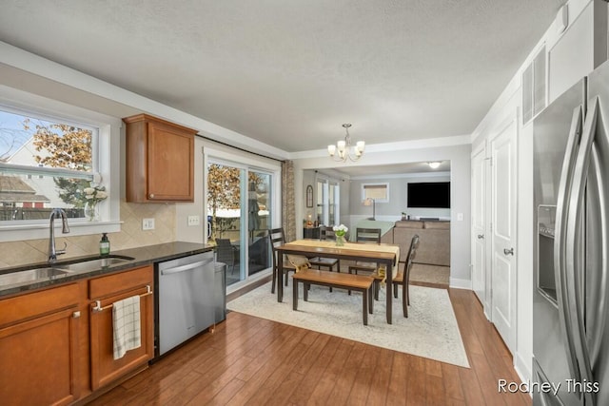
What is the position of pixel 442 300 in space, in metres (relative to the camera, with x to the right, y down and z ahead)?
(1.93, 1.37, 3.77)

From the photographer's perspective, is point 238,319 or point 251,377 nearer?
point 251,377

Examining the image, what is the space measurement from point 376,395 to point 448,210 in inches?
315

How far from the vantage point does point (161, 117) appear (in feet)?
9.93

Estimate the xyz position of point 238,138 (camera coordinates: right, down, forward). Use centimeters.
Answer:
(-103, -101, 421)

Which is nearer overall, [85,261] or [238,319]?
[85,261]

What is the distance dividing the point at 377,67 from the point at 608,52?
1.36 metres

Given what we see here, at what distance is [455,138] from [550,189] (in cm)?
373

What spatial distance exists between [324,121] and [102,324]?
3.09 metres

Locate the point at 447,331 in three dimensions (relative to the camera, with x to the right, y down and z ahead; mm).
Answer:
(1537, 1379, 2893)

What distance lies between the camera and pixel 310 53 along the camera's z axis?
6.62 ft

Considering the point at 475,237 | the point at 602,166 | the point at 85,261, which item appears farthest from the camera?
the point at 475,237

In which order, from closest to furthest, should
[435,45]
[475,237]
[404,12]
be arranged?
[404,12]
[435,45]
[475,237]

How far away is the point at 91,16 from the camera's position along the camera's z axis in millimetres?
1622

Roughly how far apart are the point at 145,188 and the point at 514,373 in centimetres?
358

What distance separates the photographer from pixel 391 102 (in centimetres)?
296

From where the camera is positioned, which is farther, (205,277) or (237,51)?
(205,277)

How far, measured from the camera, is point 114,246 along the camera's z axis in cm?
257

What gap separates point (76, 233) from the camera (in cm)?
230

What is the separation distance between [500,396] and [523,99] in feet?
7.37

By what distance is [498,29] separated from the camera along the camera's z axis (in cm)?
175

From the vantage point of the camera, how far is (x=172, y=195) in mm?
2826

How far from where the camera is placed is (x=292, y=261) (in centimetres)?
368
